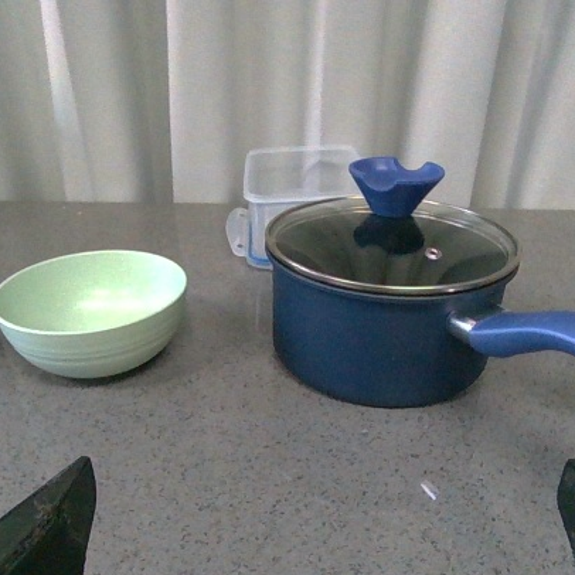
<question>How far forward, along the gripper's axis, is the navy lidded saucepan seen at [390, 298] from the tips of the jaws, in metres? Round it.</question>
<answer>Approx. 0.22 metres.</answer>
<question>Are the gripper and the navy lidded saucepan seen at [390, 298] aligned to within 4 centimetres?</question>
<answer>no</answer>
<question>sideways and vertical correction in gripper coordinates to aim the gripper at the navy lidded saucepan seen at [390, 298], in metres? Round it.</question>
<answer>0.06 metres to the right / 0.07 metres down.</answer>
